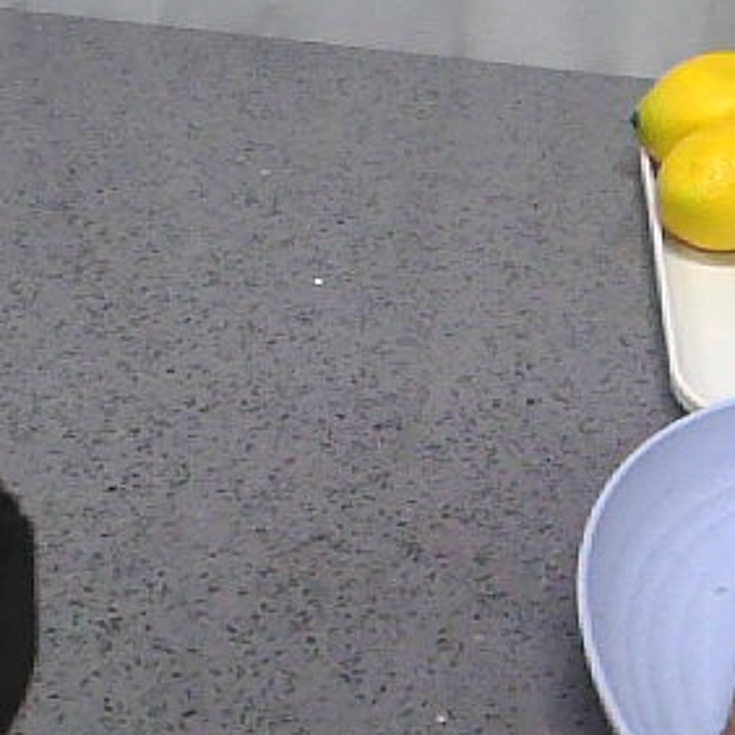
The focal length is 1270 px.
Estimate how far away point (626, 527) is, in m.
0.370
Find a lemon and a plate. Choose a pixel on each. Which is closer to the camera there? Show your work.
Lemon: pixel (731, 186), depth ≈ 53.8 cm
Plate: pixel (678, 535), depth ≈ 38.4 cm
Depths: 38.4 < 53.8
Closer to the camera: plate
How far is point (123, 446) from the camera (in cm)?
41.6
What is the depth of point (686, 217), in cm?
54.5
